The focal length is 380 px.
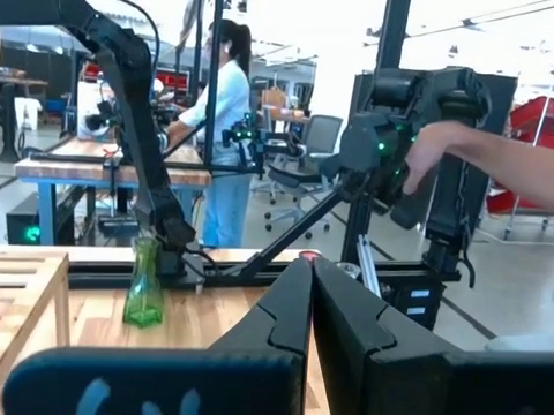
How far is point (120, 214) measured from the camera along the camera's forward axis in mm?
2658

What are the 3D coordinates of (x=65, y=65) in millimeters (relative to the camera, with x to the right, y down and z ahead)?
(-2527, -1701, 4457)

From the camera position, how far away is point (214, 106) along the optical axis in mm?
1796

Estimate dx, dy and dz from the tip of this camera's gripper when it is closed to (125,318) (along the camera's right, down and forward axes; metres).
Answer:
(-0.244, 0.151, 0.463)

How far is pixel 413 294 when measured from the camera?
82.4cm

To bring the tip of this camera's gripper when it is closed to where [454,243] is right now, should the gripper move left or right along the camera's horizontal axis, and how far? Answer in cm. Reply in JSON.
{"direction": "right", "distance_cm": 38.6}

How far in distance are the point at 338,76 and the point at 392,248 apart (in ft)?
8.222

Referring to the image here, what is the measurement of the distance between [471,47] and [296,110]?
2.218 meters

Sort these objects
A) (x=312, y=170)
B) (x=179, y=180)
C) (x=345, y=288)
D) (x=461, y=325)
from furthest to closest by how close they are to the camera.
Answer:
1. (x=312, y=170)
2. (x=461, y=325)
3. (x=179, y=180)
4. (x=345, y=288)

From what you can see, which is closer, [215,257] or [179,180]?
[215,257]

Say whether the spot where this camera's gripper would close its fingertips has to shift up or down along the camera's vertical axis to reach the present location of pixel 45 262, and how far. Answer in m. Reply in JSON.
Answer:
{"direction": "down", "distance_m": 0.034}

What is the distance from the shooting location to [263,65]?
466.5 cm

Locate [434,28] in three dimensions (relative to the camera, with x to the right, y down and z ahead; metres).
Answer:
(1.915, -2.181, 4.506)

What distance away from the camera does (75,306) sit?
59.2 centimetres

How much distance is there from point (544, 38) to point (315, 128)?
3.022 m

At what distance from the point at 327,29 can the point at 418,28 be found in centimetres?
111.1

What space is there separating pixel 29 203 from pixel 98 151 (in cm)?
64.7

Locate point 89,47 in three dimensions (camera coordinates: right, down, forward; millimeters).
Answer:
(-265, -226, 528)

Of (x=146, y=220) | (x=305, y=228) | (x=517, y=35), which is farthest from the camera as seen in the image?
(x=517, y=35)

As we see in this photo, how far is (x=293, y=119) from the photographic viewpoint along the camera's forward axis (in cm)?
468.3

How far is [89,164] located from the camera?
1.614 metres

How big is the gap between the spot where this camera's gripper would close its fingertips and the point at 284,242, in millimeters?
615

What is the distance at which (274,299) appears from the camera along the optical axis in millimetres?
76

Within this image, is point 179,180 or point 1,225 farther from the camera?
point 1,225

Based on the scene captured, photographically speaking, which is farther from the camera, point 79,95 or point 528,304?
point 528,304

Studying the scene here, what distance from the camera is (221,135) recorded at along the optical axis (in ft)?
6.602

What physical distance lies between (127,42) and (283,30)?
447.0 centimetres
